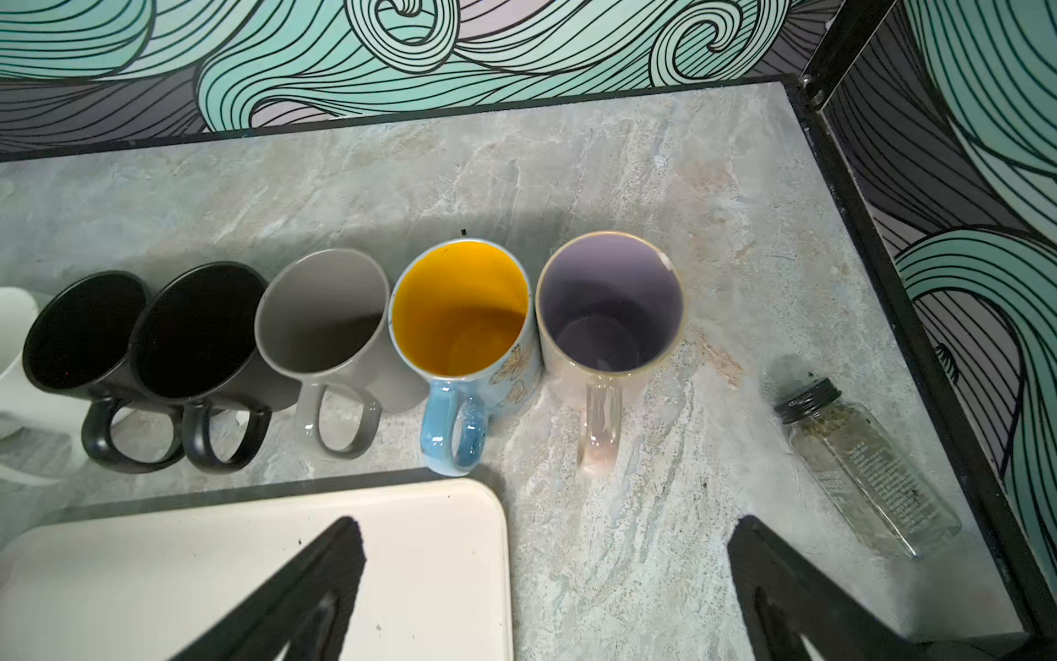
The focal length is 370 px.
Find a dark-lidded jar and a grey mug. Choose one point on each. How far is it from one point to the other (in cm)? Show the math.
Dark-lidded jar: at (889, 503), depth ≈ 23.2 cm
Grey mug: at (321, 331), depth ≈ 26.9 cm
Difference in the image plane ≈ 39.0 cm
Depth difference = 26.9 - 23.2 = 3.7 cm
Straight-line distance = √(difference in the image plane² + depth difference²) = √(39.0² + 3.7²) = 39.2 cm
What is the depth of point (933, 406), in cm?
30.4
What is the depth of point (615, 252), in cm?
24.2
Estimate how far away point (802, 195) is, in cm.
37.1
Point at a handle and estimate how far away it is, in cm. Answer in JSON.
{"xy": [119, 462], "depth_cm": 24.2}
